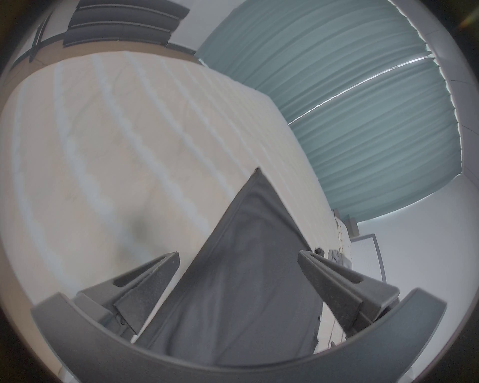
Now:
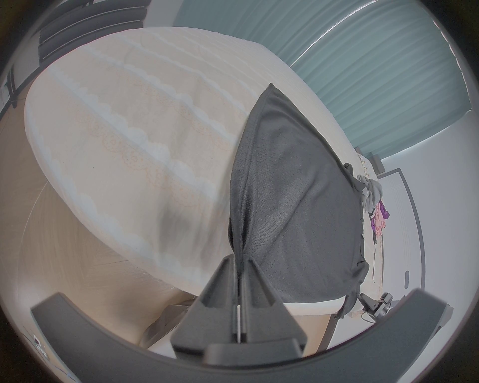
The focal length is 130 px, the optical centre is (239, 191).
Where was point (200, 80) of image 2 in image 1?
[157, 183]
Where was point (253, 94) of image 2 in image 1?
[228, 195]
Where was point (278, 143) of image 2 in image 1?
[236, 274]
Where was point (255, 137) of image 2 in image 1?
[206, 278]
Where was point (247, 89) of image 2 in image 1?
[222, 187]
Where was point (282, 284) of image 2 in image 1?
out of view
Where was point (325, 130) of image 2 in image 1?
[305, 210]
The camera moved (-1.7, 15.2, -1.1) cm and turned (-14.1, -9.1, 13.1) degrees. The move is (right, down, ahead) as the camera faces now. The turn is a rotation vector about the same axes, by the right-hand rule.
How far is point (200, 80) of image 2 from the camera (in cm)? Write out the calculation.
Match in image 1: (157, 183)
Lens distortion: too large to triangulate
Depth ~ 16.2 cm
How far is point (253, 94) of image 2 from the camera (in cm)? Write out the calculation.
Match in image 1: (228, 195)
Lens distortion: too large to triangulate
Depth ~ 22.8 cm
